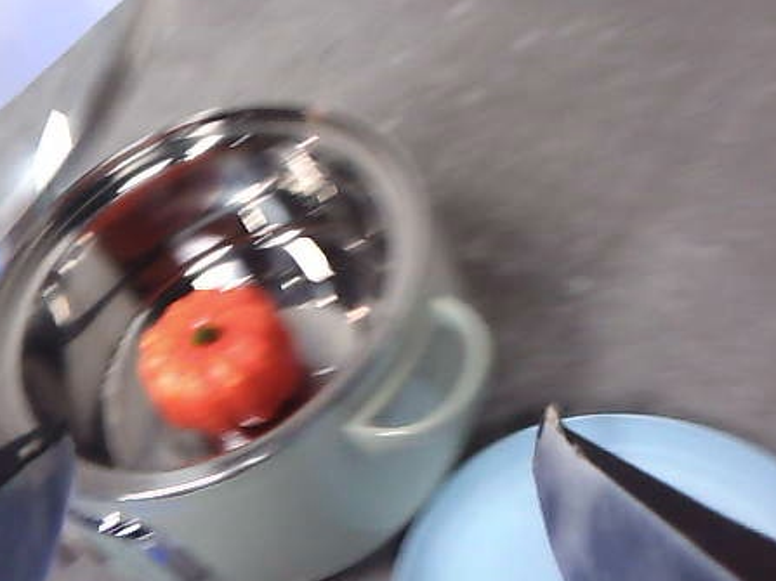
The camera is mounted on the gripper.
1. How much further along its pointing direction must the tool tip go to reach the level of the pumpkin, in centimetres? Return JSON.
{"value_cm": 22.1}
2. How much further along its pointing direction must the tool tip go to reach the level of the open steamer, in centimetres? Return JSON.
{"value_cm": 15.9}
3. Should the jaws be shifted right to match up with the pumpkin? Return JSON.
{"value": false}
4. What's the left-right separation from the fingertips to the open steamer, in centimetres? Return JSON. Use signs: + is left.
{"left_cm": -0.3}
